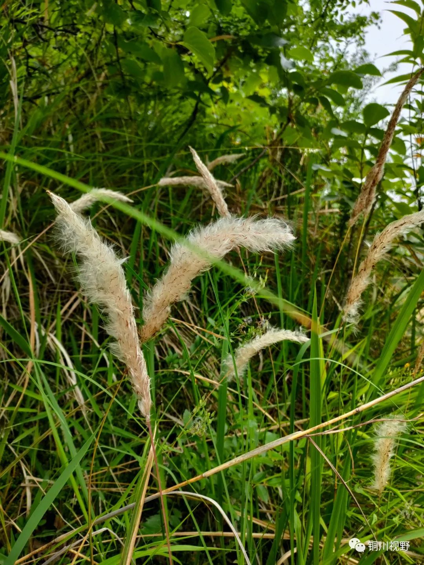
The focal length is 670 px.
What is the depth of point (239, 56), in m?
1.304
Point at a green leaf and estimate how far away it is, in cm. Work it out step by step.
Pixel: (200, 47)
Opposite edges: (188, 29), (212, 68)
Size in the image = sqrt((212 - 188)^2 + (68 - 29)^2) = 46 px
Real size ≈ 7.0 cm
Distance = focal length * real size / size in the image = 670 * 7.0 / 46 = 102.0 cm
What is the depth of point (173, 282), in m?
0.619
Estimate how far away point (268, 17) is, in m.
1.135
